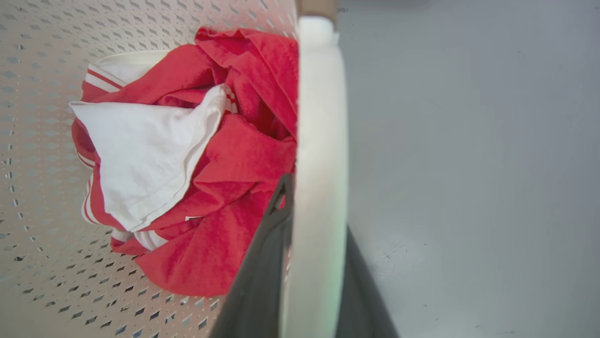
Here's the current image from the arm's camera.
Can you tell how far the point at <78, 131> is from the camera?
0.225 meters.
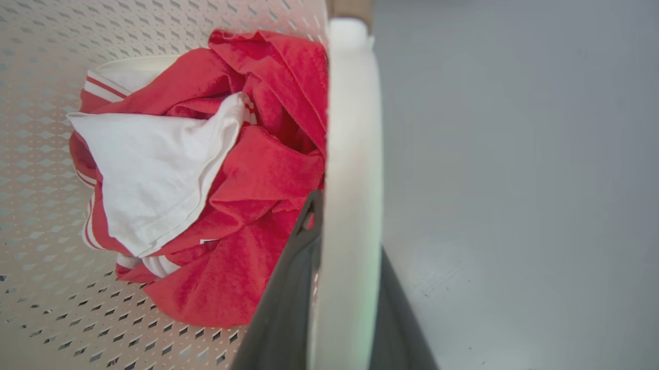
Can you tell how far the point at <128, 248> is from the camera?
0.176 meters.
